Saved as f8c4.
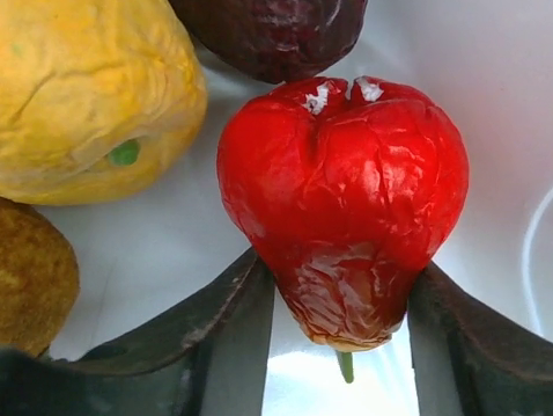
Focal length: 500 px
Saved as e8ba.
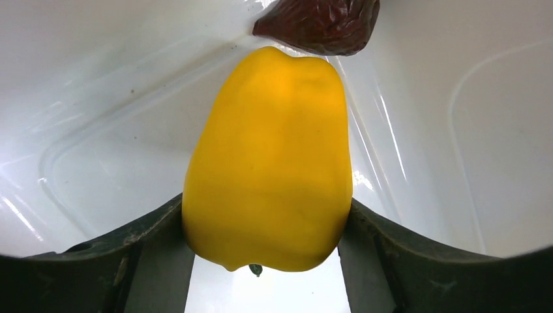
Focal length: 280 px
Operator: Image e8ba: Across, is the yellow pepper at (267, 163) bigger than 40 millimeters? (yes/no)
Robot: yes
